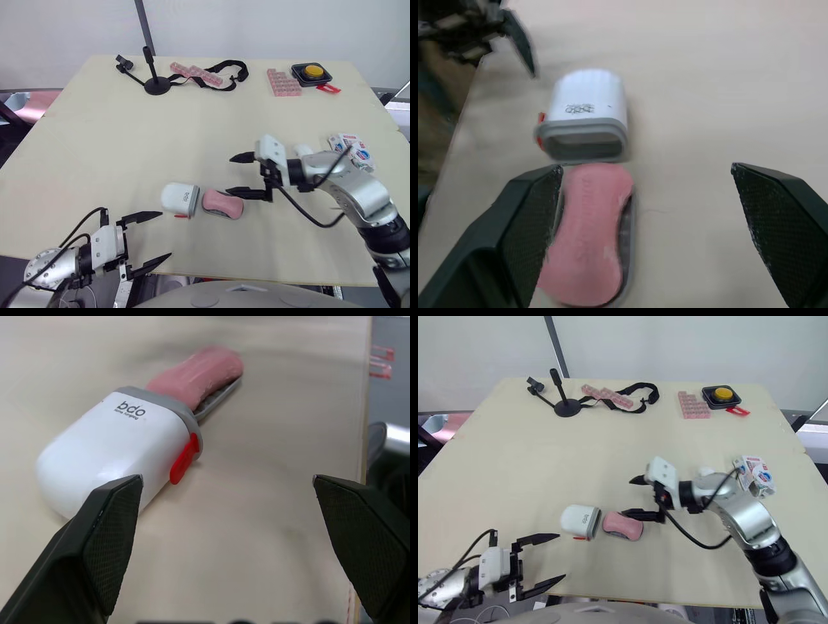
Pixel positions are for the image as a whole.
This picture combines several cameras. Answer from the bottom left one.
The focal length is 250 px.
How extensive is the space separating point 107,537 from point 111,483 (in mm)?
26

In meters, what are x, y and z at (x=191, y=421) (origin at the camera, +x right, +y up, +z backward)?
(-0.008, 0.028, -0.148)

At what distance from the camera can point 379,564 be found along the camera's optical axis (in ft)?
0.211

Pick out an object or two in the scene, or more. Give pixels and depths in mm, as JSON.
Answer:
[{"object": "red latch", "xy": [182, 458], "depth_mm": 143}]

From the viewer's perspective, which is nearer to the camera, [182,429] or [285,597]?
[285,597]

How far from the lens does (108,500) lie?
0.237 ft

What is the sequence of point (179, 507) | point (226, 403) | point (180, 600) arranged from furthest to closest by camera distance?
point (226, 403), point (179, 507), point (180, 600)

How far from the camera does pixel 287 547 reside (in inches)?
4.45

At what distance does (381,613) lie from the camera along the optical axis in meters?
0.064

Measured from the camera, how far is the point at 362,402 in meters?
0.195

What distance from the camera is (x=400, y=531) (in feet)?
0.198

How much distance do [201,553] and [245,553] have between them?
0.020 meters

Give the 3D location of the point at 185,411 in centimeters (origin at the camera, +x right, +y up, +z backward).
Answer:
(-1.2, 3.4, -14.8)

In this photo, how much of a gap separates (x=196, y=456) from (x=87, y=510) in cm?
9.4

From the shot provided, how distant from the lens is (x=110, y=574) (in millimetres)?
69

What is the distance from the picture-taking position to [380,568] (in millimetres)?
64

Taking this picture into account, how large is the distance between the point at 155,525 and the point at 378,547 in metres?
0.093

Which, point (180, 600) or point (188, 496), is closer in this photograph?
point (180, 600)
